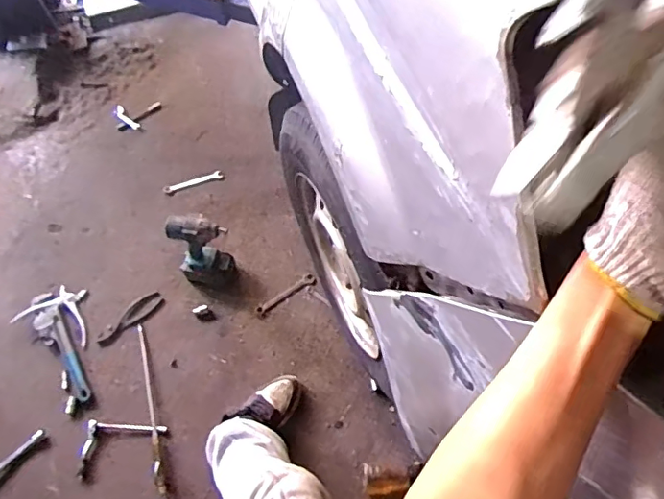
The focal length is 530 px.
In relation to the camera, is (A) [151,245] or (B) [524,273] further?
(A) [151,245]

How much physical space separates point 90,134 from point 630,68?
2.141 m

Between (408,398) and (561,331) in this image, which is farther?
(408,398)

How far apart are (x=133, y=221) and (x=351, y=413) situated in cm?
92.7

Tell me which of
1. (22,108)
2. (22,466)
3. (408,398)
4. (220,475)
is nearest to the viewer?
(408,398)

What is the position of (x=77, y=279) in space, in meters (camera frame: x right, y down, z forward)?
(-0.737, 0.087, 1.544)

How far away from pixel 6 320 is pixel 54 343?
0.605 ft

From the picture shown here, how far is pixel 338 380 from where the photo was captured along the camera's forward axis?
1347 mm

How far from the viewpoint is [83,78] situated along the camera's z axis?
2.177 metres

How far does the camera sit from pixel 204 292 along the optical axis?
150.8 cm

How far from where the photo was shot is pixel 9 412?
132.6 centimetres

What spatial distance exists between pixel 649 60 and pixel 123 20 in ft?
8.880

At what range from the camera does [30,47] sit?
2.162 metres

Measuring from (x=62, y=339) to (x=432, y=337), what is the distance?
123.0 centimetres

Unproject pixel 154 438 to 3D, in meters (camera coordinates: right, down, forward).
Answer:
(-0.423, 0.451, 1.275)

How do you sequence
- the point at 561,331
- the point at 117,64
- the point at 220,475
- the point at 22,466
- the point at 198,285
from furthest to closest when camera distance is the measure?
the point at 117,64
the point at 198,285
the point at 22,466
the point at 220,475
the point at 561,331

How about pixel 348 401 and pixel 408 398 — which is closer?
pixel 408 398

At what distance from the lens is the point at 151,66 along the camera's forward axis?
2173 millimetres

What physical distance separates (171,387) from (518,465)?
1.208 m

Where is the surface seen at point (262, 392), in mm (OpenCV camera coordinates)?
(-171, 353, 1312)

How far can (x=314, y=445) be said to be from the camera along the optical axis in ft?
4.196

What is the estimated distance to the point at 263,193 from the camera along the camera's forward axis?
1747 millimetres

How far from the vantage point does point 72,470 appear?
1228mm
